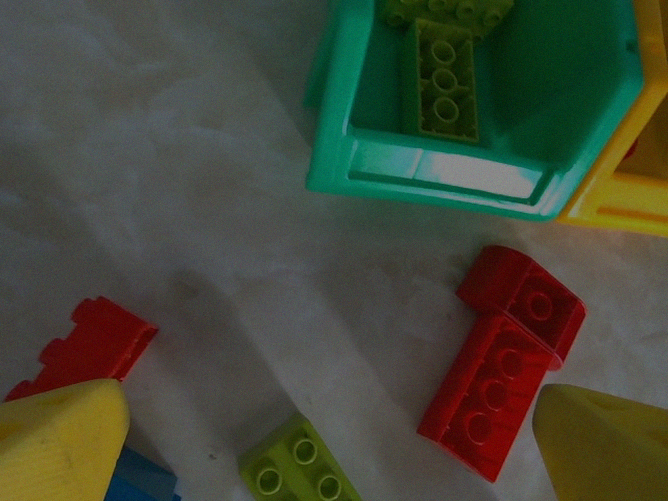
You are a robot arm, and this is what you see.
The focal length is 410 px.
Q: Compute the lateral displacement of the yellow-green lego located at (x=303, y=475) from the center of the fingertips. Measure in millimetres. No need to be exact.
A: 10 millimetres to the left, roughly.
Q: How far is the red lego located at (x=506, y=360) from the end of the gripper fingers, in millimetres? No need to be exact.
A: About 122 millimetres.
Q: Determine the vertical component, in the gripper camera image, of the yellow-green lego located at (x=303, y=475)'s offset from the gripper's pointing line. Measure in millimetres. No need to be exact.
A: About 69 millimetres down.
